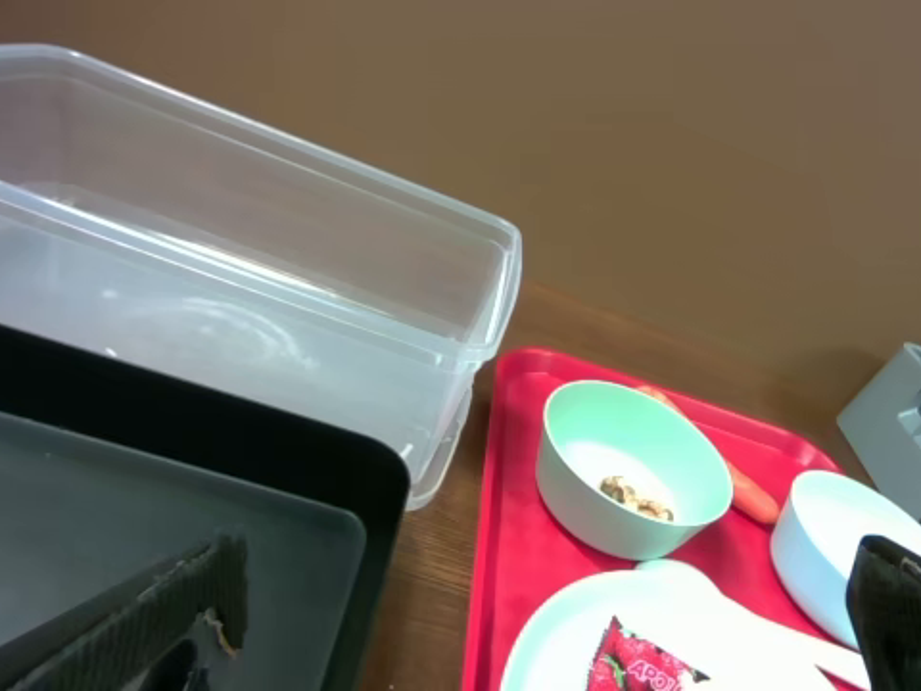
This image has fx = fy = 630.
Query: If this photo were printed on thin paper and viewed from the front, which side would the pale green bowl located at (613, 432) be on, left or right?
Result: Right
Query: Which way, left or right, should the robot turn its wrist to bring the pale green bowl located at (613, 432) to the middle of the picture?
Result: Right
Query: From the viewpoint of someone looking back toward the camera, is the carrot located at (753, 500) on their left or right?
Result: Left
Query: Which way should the camera pan to push the carrot out of the frame as quickly as possible: right or left?
Result: Left
